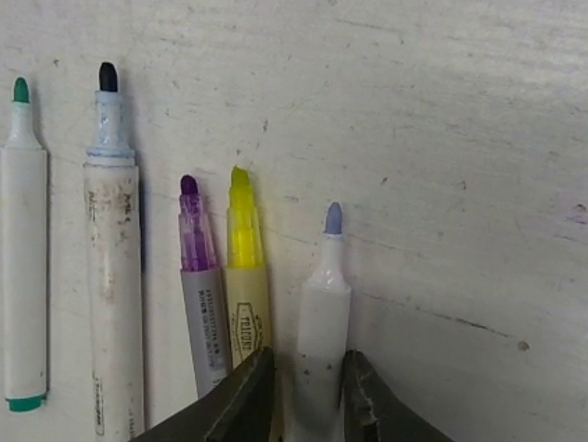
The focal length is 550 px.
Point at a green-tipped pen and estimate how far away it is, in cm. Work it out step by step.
Position in the image: (22, 254)
Edges: (24, 78), (24, 412)
Apparent span = 412 - 78 = 334 px
True span ≈ 11.1 cm
Distance = focal length × true span / apparent span = 550 × 11.1 / 334 = 18.3 cm
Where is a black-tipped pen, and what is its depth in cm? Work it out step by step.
Position in the image: (112, 240)
Edges: (87, 258), (142, 256)
Apparent span = √((142 - 87)² + (258 - 256)²) = 55 px
True span ≈ 1.5 cm
Distance = focal length × true span / apparent span = 550 × 1.5 / 55 = 15.0 cm
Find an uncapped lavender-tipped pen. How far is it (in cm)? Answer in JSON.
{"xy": [319, 379], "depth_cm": 14.9}
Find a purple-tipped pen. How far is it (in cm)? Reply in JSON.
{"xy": [199, 296], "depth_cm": 15.2}
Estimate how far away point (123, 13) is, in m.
0.147
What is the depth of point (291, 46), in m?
0.133
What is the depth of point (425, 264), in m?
0.136
